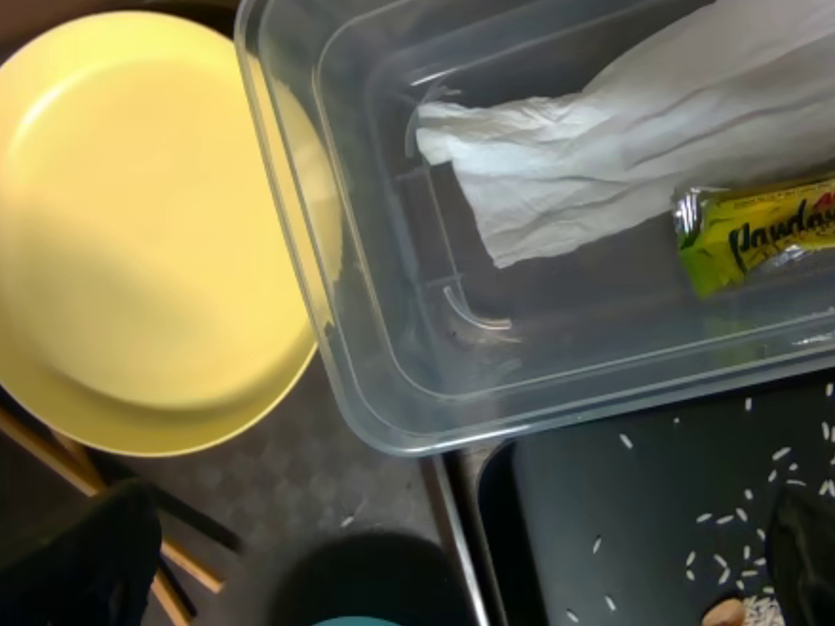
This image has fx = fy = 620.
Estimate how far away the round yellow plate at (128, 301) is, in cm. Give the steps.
Real span ≈ 18.5 cm
Edges: (53, 31), (171, 454)
Apparent span = √((171 - 53)² + (454 - 31)²) = 439 px
Depth = focal length · real span / apparent span = 620 · 18.5 / 439 = 26.1 cm
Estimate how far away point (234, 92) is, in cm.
25.9
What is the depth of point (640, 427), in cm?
25.2
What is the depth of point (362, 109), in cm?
24.7
